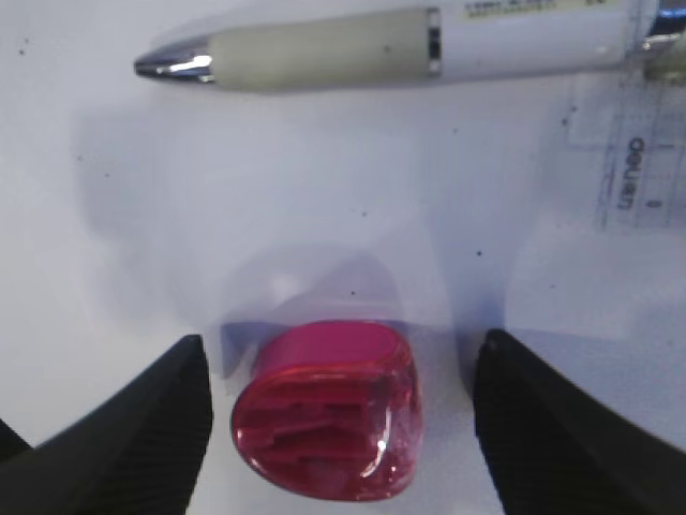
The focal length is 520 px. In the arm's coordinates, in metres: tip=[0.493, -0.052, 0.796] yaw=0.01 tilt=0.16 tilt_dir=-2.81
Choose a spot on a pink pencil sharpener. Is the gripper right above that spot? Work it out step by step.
Pink pencil sharpener: pixel (328, 414)
Where the gripper would land: (340, 347)
Offset right in the picture ≈ -0.001 m
Offset up in the picture ≈ -0.005 m
Picture right, in the arm's axes = (cos(yaw), sin(yaw)) = (cos(0.01), sin(0.01)) = (1.000, 0.010)
Picture up, in the arm's axes = (-sin(yaw), cos(yaw)) = (-0.010, 1.000)
Move = offset right * picture right + offset up * picture up = -0.001 * (1.000, 0.010) + (-0.005) * (-0.010, 1.000) = (-0.001, -0.005) m
Target = tip + move = (0.493, -0.052) + (-0.001, -0.005) = (0.492, -0.057) m
Distance to move = sqrt((-0.001)^2 + (-0.005)^2) = 0.005 m
Lined up (within 0.02 m)? 0.005 < 0.02, so yes
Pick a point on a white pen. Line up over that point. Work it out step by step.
White pen: pixel (407, 48)
Where the gripper would land: (340, 347)
Offset right in the picture ≈ 0.012 m
Offset up in the picture ≈ 0.066 m
Picture right, in the arm's axes = (cos(yaw), sin(yaw)) = (cos(0.01), sin(0.01)) = (1.000, 0.010)
Picture up, in the arm's axes = (-sin(yaw), cos(yaw)) = (-0.010, 1.000)
Move = offset right * picture right + offset up * picture up = 0.012 * (1.000, 0.010) + 0.066 * (-0.010, 1.000) = (0.011, 0.066) m
Target = tip + move = (0.493, -0.052) + (0.011, 0.066) = (0.504, 0.014) m
Distance to move = sqrt(0.011^2 + 0.066^2) = 0.067 m
Lined up already (within 0.02 m)? 0.067 >= 0.02, so no
